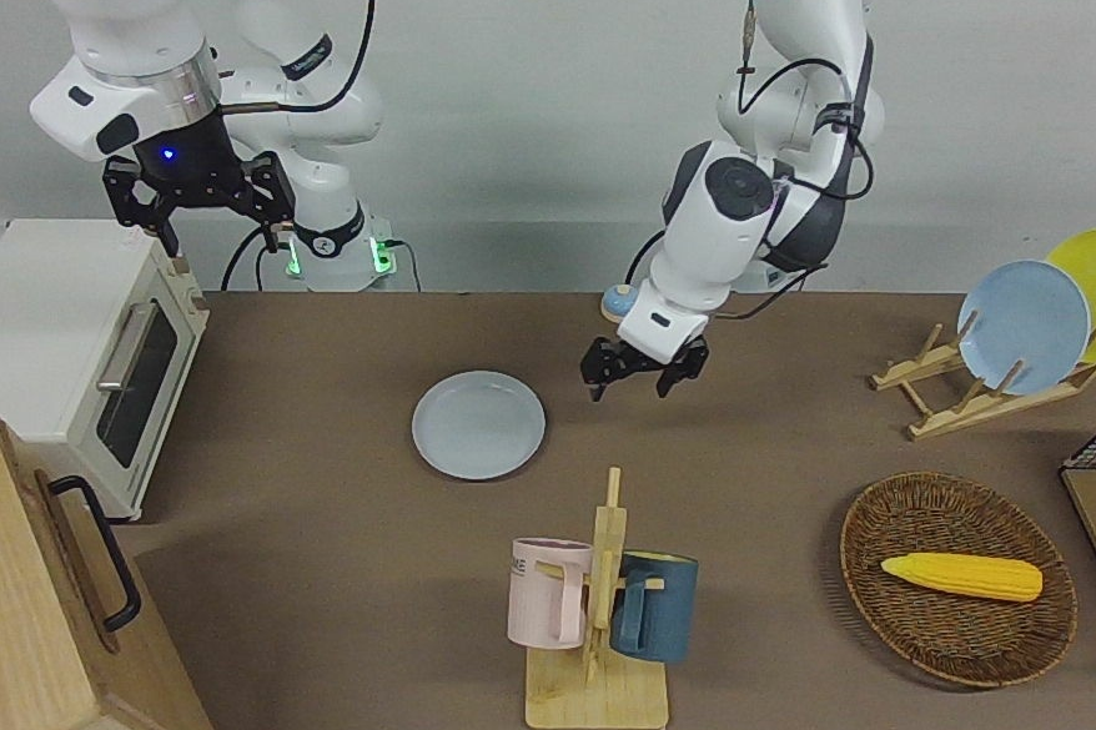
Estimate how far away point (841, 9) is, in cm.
77.0
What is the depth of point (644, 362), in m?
0.894
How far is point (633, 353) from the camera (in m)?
0.887
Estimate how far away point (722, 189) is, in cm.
69.3
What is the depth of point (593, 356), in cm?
89.7
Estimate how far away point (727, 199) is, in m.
0.691
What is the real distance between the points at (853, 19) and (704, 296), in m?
0.320
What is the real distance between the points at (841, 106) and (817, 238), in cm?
14.3
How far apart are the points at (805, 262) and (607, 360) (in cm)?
23.8
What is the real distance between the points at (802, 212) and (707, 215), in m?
0.130
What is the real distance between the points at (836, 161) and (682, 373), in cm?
29.9
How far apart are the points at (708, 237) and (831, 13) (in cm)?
28.2
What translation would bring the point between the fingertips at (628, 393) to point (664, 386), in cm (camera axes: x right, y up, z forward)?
4.7, 1.0, 0.0
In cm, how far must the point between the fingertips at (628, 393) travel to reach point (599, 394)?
5.2
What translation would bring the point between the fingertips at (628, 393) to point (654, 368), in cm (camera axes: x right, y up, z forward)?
2.6, 2.7, -5.7
